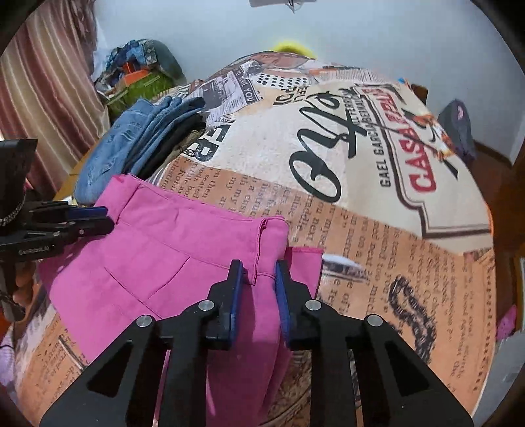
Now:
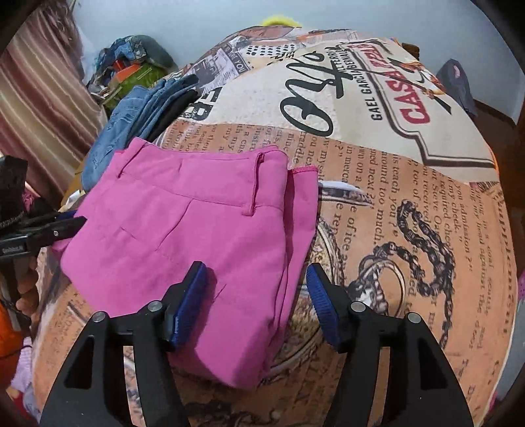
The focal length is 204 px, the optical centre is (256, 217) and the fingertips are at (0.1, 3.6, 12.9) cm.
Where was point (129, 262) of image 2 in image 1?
[116, 310]
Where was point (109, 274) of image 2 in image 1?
[97, 318]
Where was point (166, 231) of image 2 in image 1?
[157, 286]
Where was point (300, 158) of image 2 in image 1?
[304, 225]
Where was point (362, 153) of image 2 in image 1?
[365, 225]
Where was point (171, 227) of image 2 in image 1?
[163, 282]
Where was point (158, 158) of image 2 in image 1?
[153, 205]
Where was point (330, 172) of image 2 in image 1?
[332, 244]
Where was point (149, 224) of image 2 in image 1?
[139, 275]
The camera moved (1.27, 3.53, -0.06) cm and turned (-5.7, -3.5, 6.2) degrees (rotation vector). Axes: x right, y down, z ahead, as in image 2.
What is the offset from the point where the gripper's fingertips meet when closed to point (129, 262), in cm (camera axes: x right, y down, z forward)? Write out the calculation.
Same point in image 1: (116, 310)
Lens distortion: too large to triangulate
Depth by eye ~ 12.2 cm
Right of the camera ~ -9.1 cm
Down from the camera ~ 3.2 cm
From the fingertips = (right, down, depth) - fingertips = (-9.1, 3.2, 12.2) - (0.1, 3.6, 12.9) = (-9.2, -0.4, -0.7) cm
If I closed now, would that point be between the fingertips? no
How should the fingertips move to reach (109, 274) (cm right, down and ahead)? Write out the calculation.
Same point in image 1: (97, 318)
Lens distortion: too large to triangulate
Depth by eye ~ 11.7 cm
Right of the camera ~ -10.9 cm
Down from the camera ~ 4.2 cm
From the fingertips = (right, down, depth) - fingertips = (-10.9, 4.2, 11.7) - (0.1, 3.6, 12.9) = (-11.0, 0.6, -1.2) cm
If I closed now, would that point be between the fingertips? no
